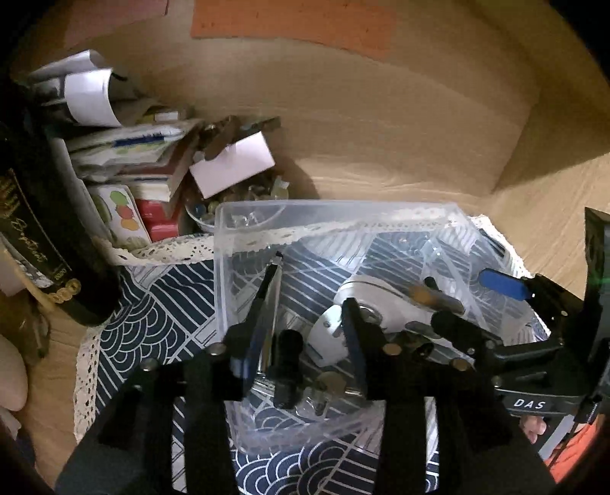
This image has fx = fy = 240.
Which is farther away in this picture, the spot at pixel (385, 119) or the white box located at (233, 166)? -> The spot at pixel (385, 119)
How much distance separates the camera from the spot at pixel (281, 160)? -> 0.265 m
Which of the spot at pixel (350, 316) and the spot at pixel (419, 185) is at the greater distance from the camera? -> The spot at pixel (419, 185)
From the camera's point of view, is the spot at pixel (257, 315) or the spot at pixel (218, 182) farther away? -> The spot at pixel (218, 182)
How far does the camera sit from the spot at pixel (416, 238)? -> 0.279 m
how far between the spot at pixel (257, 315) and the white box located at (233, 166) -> 0.134 m
